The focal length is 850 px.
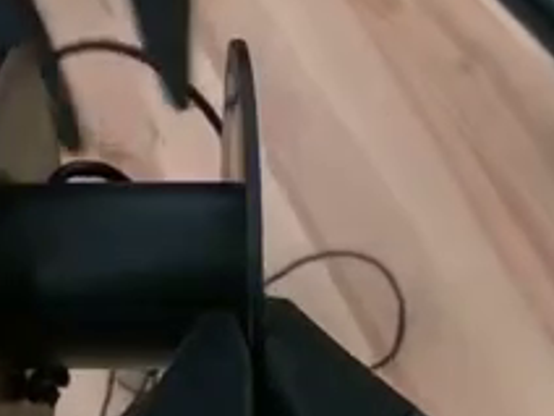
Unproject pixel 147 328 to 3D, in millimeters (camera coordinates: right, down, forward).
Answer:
(-18, 16, 114)

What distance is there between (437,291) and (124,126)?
20.9 cm

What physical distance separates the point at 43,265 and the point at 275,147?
332 mm

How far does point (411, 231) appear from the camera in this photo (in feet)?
1.286

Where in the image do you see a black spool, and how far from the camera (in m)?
(108, 262), 0.114 m

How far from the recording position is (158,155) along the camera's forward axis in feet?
1.524

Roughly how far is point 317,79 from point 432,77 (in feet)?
0.197

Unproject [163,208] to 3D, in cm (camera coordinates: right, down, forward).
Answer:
(-1.6, 0.0, 11.9)

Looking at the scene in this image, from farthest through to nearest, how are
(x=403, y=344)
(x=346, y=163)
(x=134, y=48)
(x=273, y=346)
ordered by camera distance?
(x=134, y=48)
(x=346, y=163)
(x=403, y=344)
(x=273, y=346)

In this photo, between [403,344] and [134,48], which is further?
[134,48]

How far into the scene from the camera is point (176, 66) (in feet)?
0.610

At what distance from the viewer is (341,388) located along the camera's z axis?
0.083m

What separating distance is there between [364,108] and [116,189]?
325 millimetres

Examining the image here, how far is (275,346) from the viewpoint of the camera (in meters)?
0.094

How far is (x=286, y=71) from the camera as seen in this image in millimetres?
465

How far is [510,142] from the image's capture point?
40.0cm

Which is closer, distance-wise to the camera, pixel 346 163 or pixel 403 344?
pixel 403 344

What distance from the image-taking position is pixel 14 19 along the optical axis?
191mm
